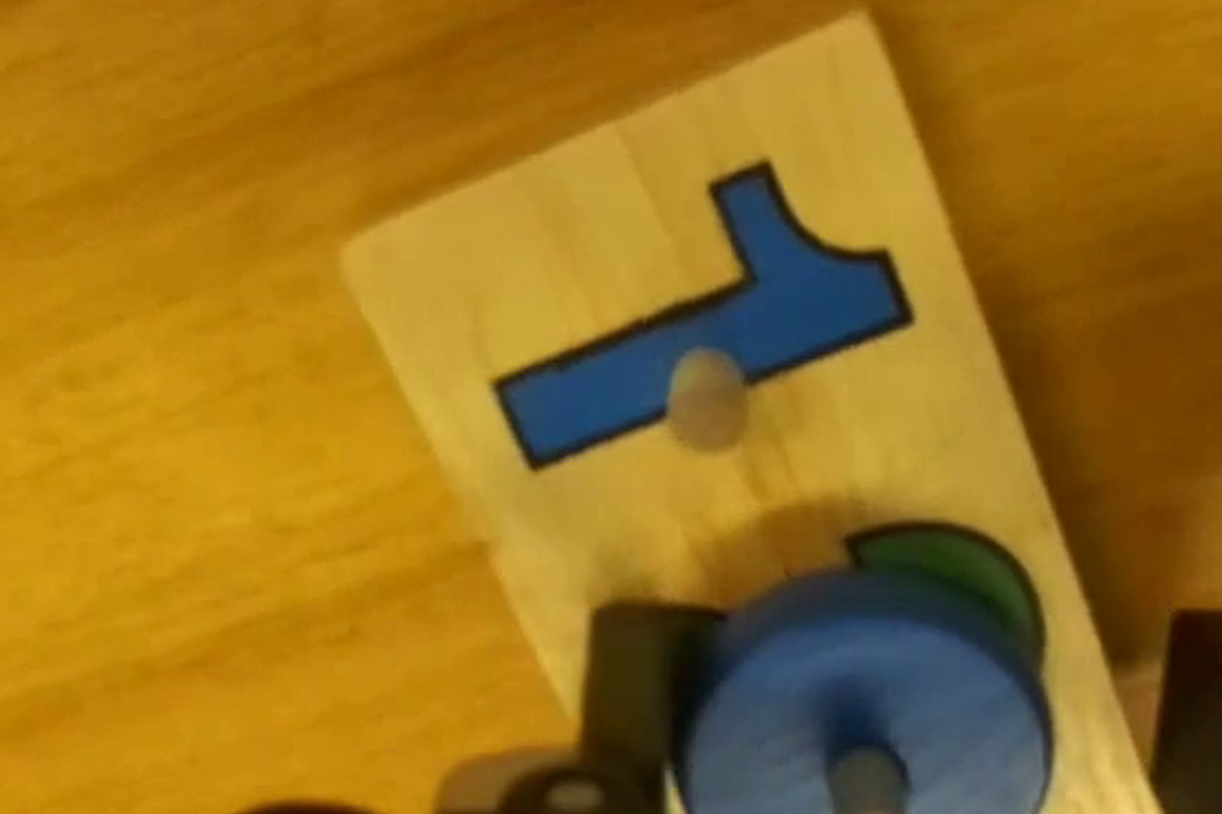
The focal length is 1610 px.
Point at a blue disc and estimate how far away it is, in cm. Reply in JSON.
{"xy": [864, 658], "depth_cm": 15.3}
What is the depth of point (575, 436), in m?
0.16
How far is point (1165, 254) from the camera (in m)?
0.16
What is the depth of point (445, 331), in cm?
16.3
